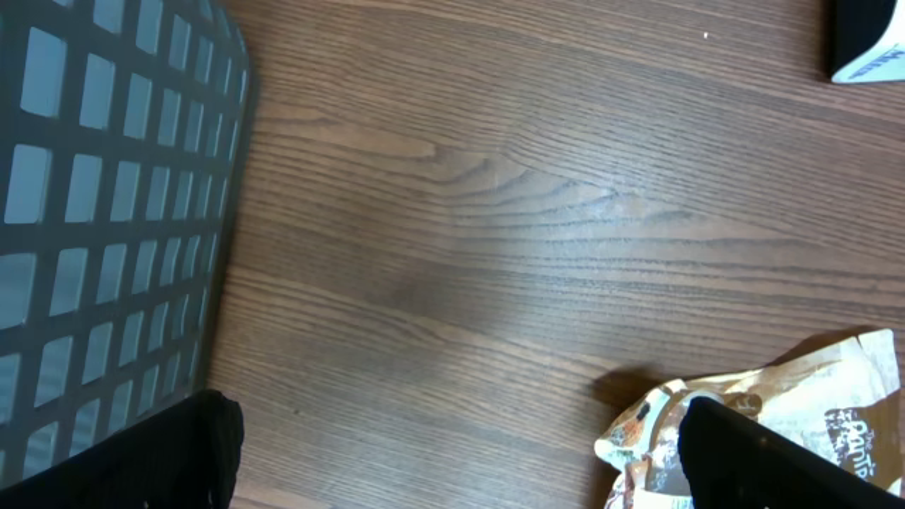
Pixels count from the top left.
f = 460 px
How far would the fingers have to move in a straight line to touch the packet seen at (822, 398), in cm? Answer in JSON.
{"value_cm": 32.6}
